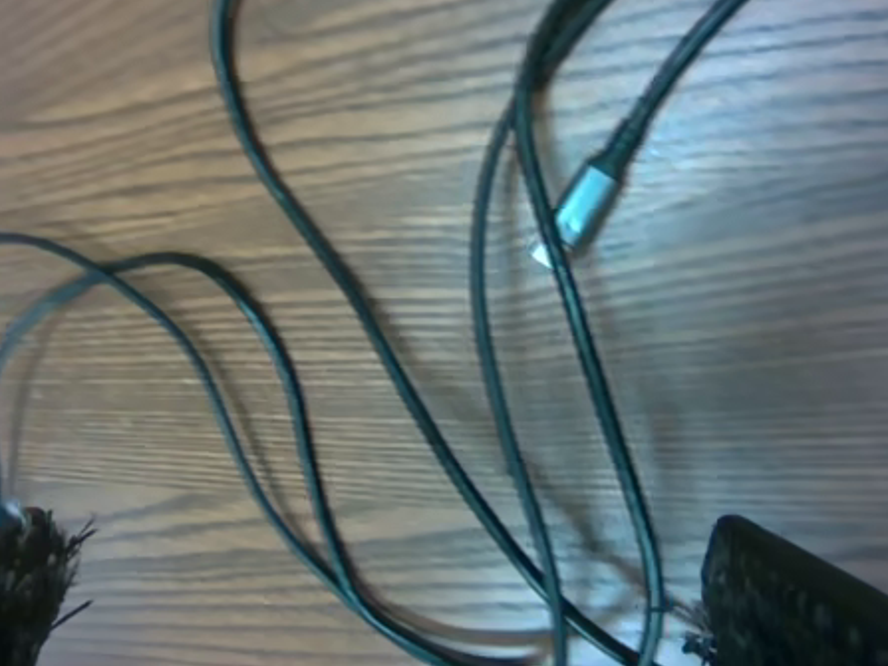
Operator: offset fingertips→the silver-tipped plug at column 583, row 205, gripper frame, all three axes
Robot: It's 5.0 cm to the right, 2.5 cm up and 9.6 cm forward.
